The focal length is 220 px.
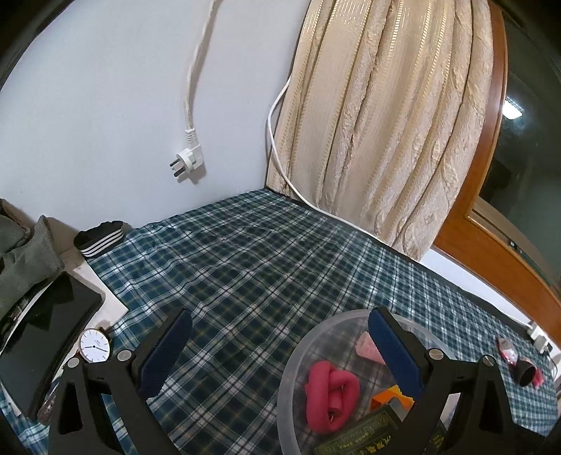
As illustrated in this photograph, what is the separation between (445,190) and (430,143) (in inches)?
4.00

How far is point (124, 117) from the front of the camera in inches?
7.05

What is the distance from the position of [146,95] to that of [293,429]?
37.1 centimetres

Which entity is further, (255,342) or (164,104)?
(164,104)

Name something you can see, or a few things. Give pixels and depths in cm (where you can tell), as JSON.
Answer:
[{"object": "white plug", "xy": [188, 163], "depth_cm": 28.6}, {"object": "dark tablet", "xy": [46, 336]}, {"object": "wristwatch", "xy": [94, 345]}]

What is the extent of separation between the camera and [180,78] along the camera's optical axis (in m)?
0.209

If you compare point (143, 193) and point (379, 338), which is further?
point (143, 193)

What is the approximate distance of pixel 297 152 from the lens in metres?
0.452

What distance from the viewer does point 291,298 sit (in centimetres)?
25.1

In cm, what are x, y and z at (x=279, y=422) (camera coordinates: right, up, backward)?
(-0.2, -11.3, -10.4)

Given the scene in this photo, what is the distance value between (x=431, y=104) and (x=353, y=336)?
16.73 inches

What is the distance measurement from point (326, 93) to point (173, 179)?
32.6cm

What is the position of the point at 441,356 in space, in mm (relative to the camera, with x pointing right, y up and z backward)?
(66, -45, -62)

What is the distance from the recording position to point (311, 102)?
36.5cm

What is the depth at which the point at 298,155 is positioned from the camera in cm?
45.6

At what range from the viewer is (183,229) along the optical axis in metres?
0.302

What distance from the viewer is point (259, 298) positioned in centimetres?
23.4
